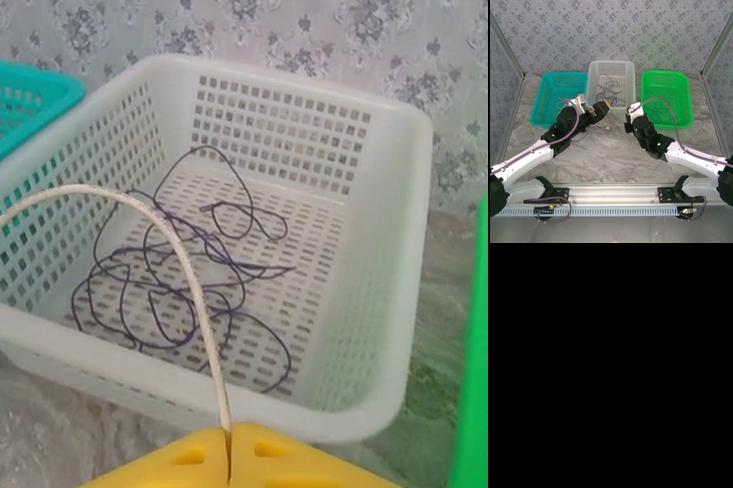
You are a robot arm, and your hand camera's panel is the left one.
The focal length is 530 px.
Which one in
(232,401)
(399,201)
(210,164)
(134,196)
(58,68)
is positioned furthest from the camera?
(58,68)

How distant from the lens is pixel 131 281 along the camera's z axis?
39.9 cm

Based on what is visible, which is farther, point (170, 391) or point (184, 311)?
point (184, 311)

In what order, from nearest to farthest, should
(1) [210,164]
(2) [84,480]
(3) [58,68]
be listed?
(2) [84,480] < (1) [210,164] < (3) [58,68]

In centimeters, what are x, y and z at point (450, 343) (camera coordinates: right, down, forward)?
(15.4, 7.5, 39.8)

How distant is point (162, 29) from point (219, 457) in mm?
518

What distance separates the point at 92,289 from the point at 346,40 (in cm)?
31.8

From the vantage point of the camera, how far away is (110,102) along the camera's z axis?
1.397ft

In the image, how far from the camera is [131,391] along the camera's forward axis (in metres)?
0.28

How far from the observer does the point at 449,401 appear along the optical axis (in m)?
0.36

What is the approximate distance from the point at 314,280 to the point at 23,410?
233 mm

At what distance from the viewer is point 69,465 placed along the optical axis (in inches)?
11.62

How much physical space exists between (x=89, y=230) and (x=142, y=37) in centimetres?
23.6

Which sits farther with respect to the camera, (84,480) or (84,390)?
(84,390)

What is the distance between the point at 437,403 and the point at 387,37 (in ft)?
1.03

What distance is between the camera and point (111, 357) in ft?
0.75

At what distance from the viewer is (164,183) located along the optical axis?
508 millimetres

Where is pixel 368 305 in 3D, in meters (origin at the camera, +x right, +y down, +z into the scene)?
(0.075, 0.037, 0.321)

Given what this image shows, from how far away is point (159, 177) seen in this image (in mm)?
508

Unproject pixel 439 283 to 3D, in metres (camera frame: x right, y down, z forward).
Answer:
(0.164, 0.033, 0.450)

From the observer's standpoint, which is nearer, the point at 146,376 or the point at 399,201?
the point at 146,376

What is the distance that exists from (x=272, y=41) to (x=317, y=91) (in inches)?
2.92

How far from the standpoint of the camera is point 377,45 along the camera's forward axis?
0.48 meters
